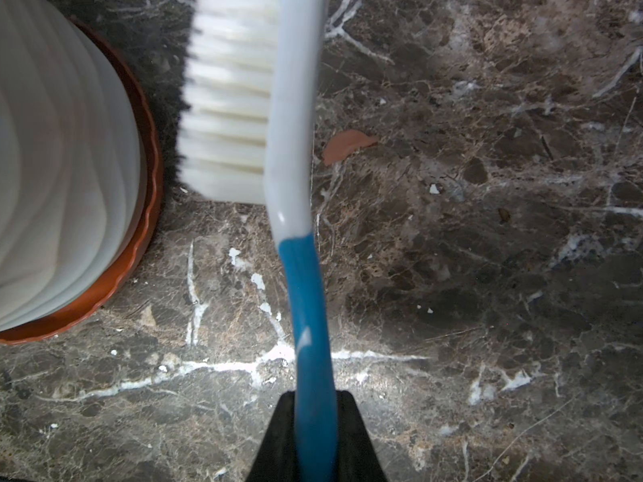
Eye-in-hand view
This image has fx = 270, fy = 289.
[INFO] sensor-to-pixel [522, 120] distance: 7.6 inches
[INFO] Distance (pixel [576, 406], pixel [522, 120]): 7.3 inches
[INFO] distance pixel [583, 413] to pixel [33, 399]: 15.7 inches
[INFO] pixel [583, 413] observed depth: 7.3 inches
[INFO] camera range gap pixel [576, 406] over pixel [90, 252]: 1.6 inches
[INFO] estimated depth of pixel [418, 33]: 7.7 inches
